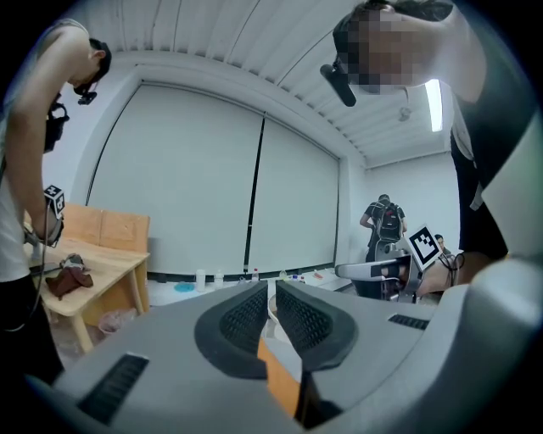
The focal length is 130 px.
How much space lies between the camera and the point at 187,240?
41.97 inches

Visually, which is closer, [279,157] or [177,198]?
[177,198]

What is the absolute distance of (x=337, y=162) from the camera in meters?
2.28

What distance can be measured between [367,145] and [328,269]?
258.7 centimetres

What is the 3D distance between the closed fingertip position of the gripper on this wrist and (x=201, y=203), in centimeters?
123.4

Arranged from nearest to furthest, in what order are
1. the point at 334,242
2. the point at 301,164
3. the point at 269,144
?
the point at 269,144 → the point at 301,164 → the point at 334,242

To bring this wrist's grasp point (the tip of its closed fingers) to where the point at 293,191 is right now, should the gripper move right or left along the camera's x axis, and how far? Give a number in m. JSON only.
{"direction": "right", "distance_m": 0.323}

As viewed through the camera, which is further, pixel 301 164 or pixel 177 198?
pixel 301 164

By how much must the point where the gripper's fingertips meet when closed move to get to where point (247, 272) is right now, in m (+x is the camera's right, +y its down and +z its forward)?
(-0.247, 0.525, 1.228)

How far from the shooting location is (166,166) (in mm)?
966

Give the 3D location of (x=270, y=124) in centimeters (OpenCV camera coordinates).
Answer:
(1.3, -131.5, 152.9)

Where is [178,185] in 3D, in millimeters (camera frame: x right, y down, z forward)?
(-838, -321, 1029)

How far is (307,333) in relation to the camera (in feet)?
0.20

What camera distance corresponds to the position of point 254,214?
140.1 cm

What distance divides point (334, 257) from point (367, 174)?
83.70 inches

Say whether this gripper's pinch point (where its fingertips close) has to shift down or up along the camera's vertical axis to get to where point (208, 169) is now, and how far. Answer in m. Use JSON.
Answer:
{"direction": "up", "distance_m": 0.559}

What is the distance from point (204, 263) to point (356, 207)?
2622 millimetres

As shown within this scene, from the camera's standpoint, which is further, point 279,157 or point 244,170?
point 279,157

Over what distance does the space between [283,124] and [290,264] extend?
77.38 inches

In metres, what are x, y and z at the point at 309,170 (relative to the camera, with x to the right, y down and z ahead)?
(0.612, -0.752, 1.854)

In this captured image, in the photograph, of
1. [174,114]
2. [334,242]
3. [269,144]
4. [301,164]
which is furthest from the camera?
[334,242]

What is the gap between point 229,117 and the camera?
4.116 ft

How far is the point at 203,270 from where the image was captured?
3.340ft

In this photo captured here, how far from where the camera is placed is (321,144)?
1.97 meters

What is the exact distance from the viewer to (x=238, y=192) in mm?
1320

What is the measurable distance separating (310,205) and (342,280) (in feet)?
4.14

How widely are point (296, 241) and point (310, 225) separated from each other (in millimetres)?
350
